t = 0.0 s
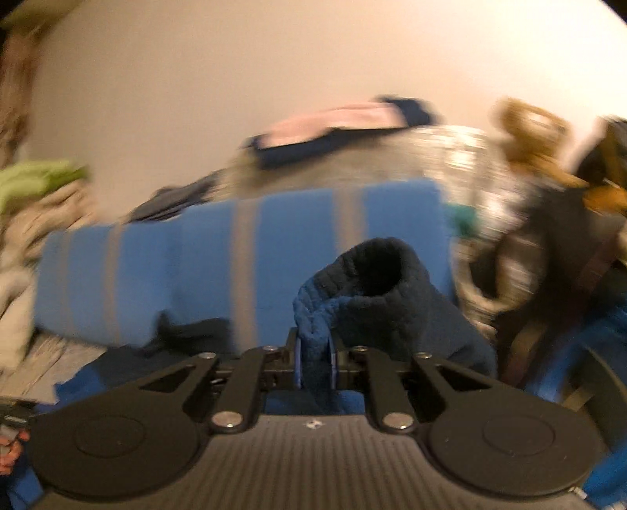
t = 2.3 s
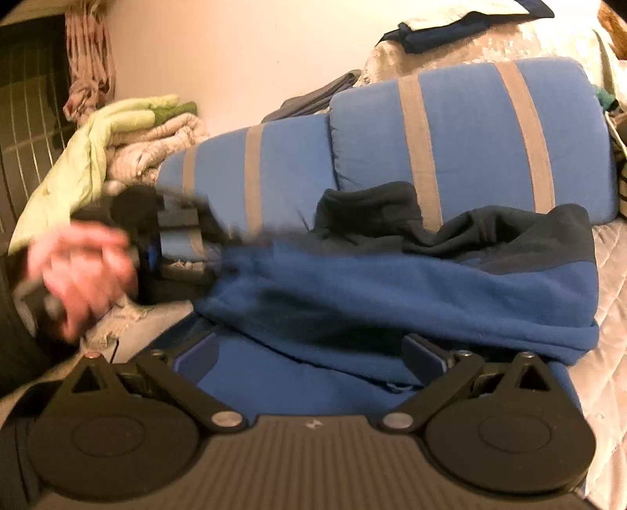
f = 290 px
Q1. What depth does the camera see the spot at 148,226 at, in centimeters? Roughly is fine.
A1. Looks like 22 centimetres.

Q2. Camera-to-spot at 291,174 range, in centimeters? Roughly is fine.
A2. Roughly 59 centimetres.

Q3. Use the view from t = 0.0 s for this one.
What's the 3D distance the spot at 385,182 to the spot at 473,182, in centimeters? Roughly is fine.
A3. Roughly 21 centimetres.

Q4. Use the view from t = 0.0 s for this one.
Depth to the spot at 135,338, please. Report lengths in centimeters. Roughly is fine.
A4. The spot at 135,338 sits about 56 centimetres away.

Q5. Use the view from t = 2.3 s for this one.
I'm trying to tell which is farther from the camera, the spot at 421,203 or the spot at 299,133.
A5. My answer is the spot at 299,133.

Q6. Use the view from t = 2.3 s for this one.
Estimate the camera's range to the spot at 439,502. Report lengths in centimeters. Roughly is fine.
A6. 3 centimetres.

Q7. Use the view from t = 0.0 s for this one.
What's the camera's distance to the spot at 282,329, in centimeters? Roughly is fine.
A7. The spot at 282,329 sits about 51 centimetres away.

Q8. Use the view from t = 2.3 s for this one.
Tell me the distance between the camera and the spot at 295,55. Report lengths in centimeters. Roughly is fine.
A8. The spot at 295,55 sits about 78 centimetres away.

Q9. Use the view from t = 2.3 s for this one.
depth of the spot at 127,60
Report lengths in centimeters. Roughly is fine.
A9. It's roughly 106 centimetres from the lens.

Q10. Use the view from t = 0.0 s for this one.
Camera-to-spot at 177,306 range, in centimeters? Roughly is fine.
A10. Roughly 56 centimetres from the viewpoint.

